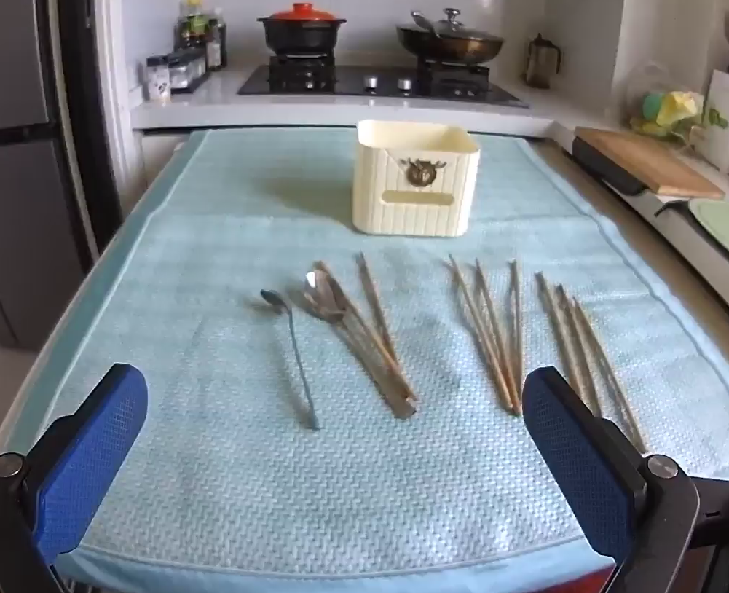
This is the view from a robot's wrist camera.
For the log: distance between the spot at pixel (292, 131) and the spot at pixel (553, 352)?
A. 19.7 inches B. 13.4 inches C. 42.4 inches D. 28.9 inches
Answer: D.
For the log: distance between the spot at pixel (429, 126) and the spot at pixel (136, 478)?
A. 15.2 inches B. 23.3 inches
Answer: B.
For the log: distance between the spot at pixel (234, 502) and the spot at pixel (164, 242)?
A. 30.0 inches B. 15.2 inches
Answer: B.
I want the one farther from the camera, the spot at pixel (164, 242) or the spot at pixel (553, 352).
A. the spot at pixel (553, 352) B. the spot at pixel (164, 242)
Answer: B.
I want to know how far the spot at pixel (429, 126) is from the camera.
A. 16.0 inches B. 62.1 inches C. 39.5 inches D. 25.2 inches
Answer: D.
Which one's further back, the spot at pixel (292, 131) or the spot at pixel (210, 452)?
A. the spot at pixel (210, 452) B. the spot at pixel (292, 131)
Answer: B.
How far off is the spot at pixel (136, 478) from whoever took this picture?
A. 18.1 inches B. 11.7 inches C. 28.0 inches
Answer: B.
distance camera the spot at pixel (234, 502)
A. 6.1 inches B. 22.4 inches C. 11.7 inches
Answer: C.
